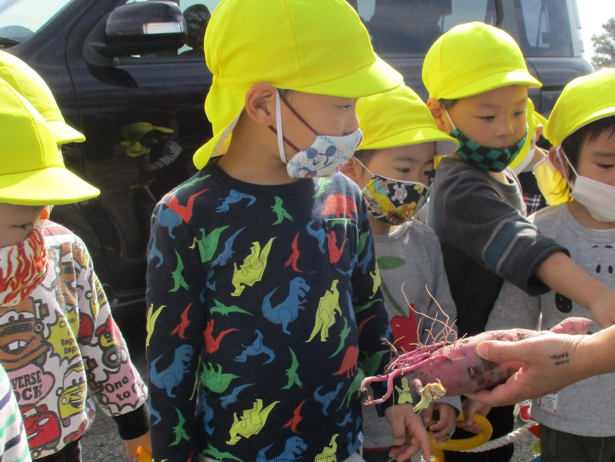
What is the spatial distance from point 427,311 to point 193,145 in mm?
1901

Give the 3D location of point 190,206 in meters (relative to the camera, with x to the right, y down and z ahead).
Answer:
(-0.24, -0.05, 1.50)

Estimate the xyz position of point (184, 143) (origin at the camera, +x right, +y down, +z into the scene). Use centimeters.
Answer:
(-60, -43, 358)

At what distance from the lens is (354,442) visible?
5.33 ft

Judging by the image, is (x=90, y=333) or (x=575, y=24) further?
(x=575, y=24)

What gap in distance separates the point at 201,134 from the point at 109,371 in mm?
1910

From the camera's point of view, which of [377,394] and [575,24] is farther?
[575,24]

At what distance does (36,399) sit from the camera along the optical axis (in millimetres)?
1704

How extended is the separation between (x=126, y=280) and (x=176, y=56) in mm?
1143

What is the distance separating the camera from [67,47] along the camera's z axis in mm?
3378

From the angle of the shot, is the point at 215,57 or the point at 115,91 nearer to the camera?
the point at 215,57

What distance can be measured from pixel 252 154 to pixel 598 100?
1.09 m

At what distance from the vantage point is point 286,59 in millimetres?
1491

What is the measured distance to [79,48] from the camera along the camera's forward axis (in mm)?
3395

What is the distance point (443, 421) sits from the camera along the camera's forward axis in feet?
6.21

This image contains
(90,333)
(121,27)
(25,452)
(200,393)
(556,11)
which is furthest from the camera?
(556,11)

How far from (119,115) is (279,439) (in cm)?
230

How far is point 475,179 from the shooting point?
2120mm

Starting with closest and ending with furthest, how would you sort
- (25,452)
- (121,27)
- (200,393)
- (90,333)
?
1. (25,452)
2. (200,393)
3. (90,333)
4. (121,27)

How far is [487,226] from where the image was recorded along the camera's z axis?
1993 millimetres

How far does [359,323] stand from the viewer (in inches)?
68.6

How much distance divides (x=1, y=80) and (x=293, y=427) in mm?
861

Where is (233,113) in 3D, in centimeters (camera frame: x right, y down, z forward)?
(-15, -25, 153)
